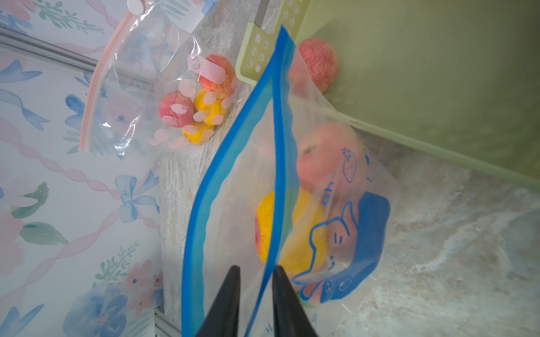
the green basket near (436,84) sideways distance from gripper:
right by 0.178 m
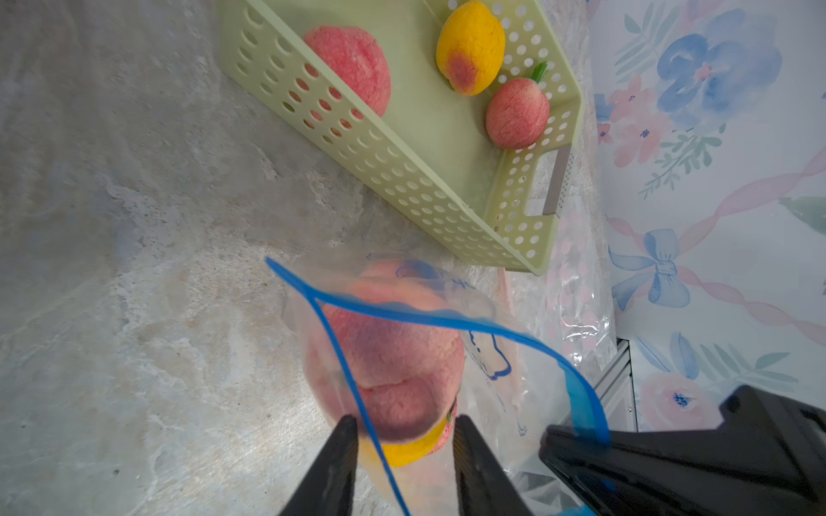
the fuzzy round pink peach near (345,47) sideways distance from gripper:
left by 0.036 m
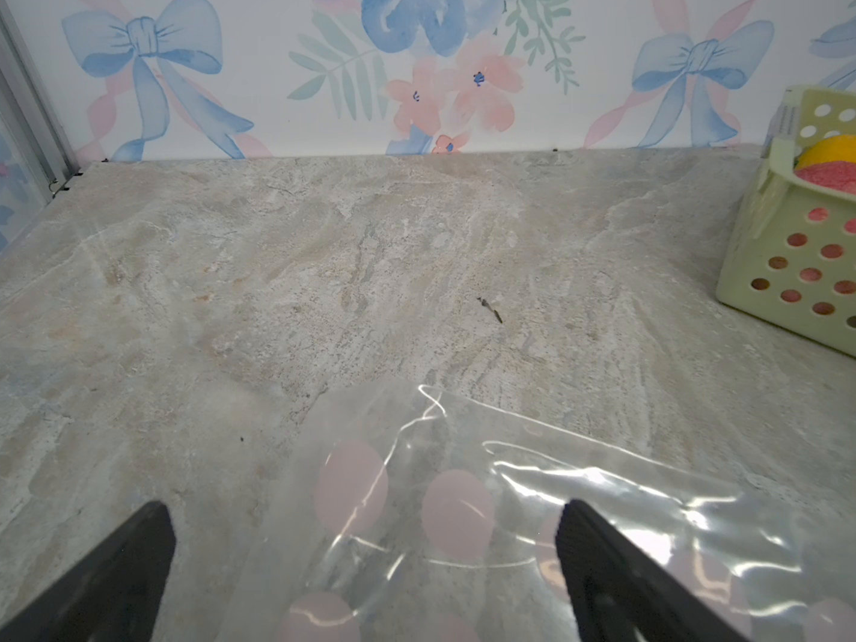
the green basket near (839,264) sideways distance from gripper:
right by 0.251 m
